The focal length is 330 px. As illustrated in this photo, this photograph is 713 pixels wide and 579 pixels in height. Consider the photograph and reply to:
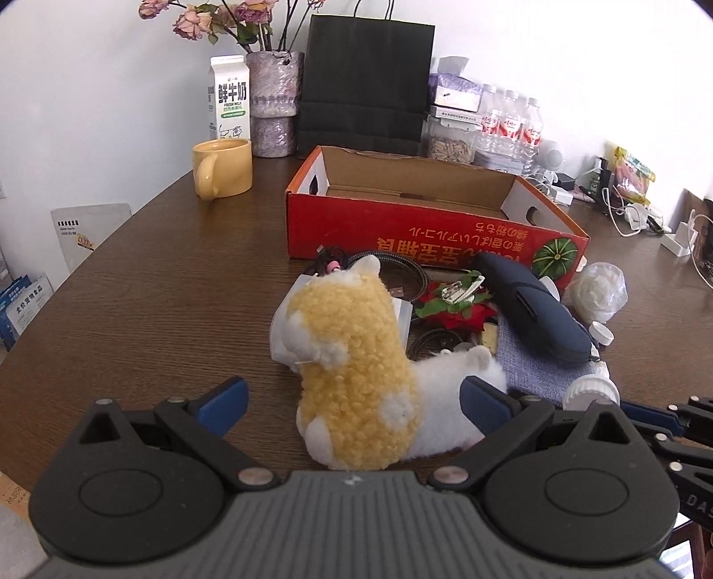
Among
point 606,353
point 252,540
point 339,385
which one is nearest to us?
point 252,540

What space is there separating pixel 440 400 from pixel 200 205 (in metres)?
0.435

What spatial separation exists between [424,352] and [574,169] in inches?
34.11

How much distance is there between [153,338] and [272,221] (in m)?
0.226

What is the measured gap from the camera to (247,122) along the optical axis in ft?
1.919

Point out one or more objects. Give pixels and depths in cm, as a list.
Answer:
- plush alpaca (357,365): 14.5 cm

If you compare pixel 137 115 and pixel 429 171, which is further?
pixel 137 115

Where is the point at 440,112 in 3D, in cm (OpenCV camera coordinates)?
(16.7, -36.0, 56.1)

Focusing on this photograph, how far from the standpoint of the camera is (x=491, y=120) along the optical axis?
0.657 meters

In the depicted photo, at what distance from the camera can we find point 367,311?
0.495ft

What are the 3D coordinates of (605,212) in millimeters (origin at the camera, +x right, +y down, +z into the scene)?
(664, -226, 676)

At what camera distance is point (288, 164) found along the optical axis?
634mm

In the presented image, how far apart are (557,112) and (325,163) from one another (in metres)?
0.664

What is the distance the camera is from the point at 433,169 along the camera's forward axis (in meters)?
0.487

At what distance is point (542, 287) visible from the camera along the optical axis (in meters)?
0.266

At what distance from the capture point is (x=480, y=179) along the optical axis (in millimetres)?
492

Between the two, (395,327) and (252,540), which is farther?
(395,327)

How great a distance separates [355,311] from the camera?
14.8 centimetres
